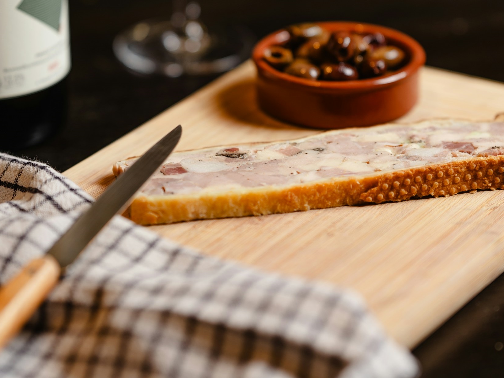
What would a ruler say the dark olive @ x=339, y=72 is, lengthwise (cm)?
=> 2.1
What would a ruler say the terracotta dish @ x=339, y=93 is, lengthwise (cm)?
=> 9.5
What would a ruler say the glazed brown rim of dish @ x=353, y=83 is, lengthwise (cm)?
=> 10.3
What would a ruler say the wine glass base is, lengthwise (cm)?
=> 10.0
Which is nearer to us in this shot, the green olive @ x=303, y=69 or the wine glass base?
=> green olive
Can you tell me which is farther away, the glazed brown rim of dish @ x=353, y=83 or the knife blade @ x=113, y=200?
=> glazed brown rim of dish
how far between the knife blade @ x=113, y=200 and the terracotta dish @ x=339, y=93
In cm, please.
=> 17.0
